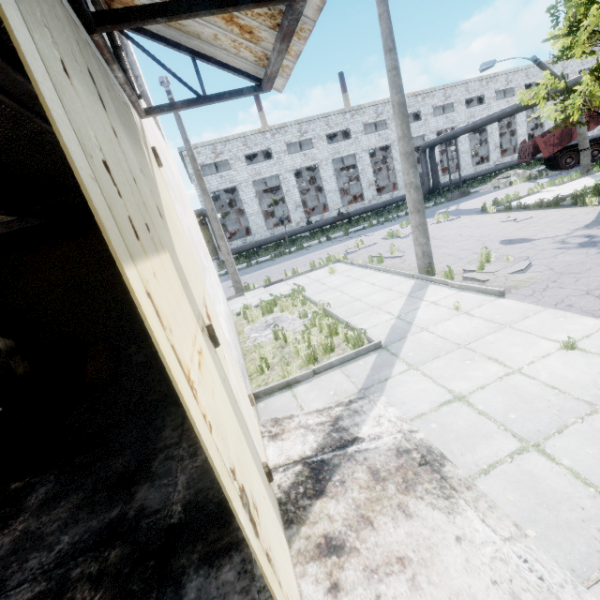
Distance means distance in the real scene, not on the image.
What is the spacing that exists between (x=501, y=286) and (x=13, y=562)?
9316 mm

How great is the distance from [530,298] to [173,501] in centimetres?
718

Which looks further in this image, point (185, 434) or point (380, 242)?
point (380, 242)

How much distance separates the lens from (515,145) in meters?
38.6

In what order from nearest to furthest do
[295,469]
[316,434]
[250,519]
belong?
[250,519], [295,469], [316,434]

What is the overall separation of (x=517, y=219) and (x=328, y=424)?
1337cm

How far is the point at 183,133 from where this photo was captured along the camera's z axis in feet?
41.0

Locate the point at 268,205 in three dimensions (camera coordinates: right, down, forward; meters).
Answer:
(-5.17, -15.50, 49.34)

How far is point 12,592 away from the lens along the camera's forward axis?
9.44ft

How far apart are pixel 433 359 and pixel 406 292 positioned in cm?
367

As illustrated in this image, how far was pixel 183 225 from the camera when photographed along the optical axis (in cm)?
385

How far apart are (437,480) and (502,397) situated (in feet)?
5.40

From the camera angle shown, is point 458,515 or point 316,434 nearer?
point 458,515

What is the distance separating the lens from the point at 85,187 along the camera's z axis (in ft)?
2.90

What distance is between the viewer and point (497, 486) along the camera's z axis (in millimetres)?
2936

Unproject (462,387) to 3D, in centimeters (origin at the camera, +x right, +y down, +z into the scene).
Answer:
(235, 127, 434)

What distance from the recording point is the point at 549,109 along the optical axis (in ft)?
41.0

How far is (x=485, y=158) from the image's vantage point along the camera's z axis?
4106cm

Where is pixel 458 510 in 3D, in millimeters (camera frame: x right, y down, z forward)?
(1461, 1935, 2758)

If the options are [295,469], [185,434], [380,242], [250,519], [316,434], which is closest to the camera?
[250,519]

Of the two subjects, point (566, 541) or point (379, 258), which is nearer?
point (566, 541)

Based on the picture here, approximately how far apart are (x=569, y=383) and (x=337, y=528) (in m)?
3.48

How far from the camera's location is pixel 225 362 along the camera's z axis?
9.37ft
